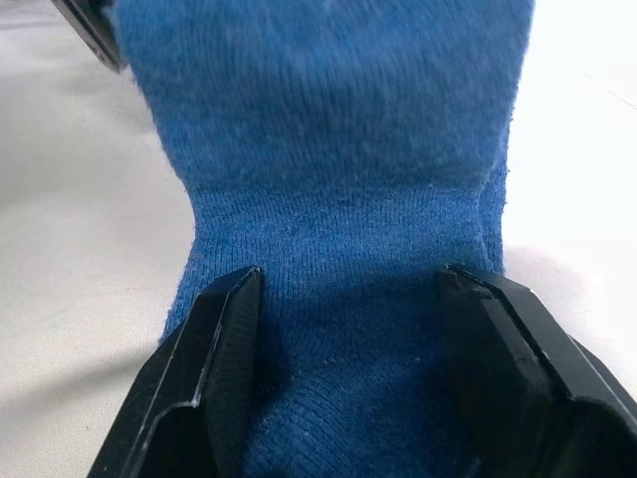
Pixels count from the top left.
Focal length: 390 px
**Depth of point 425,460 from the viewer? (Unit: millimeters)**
80 mm

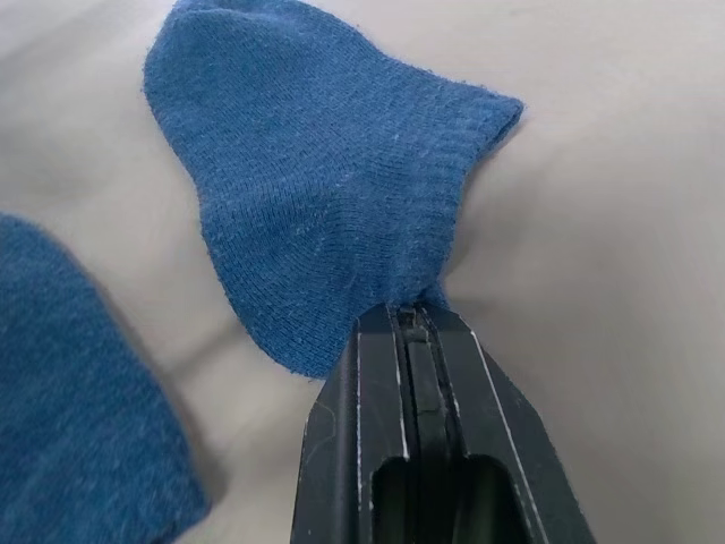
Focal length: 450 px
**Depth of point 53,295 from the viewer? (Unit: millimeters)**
113 mm

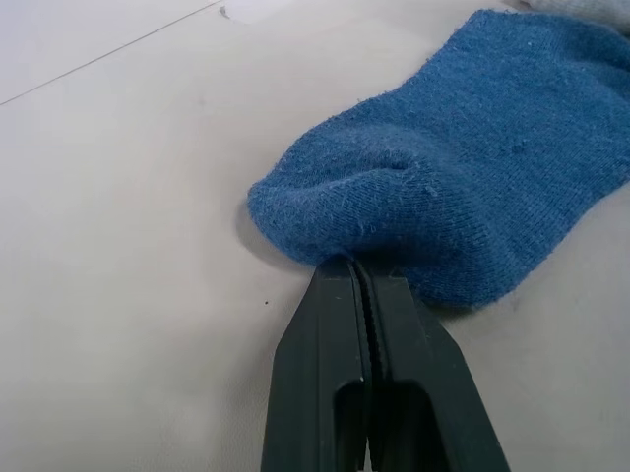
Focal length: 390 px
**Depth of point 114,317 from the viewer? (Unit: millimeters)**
97 mm

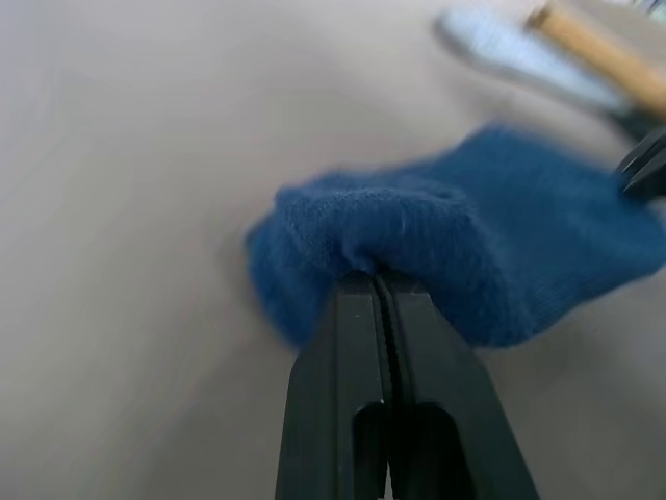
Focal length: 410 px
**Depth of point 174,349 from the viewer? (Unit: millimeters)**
100 mm

